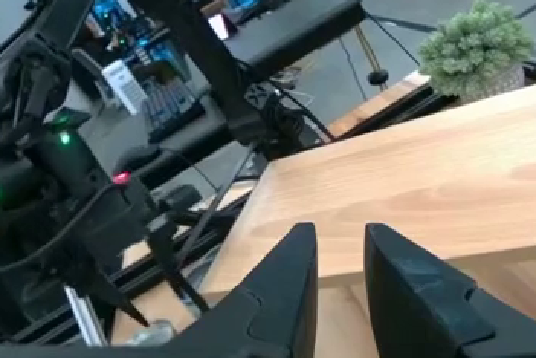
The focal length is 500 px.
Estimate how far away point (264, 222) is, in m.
0.464
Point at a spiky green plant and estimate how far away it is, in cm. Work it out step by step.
Location: (480, 43)
Edge pixels: (430, 80), (517, 20)
Apparent size = sqrt((517 - 430)^2 + (80 - 20)^2) = 106 px
True size: about 13.6 cm
Depth = focal length * true size / apparent size = 500 * 13.6 / 106 = 64.2 cm
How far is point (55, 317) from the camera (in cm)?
79.2
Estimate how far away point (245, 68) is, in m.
0.702
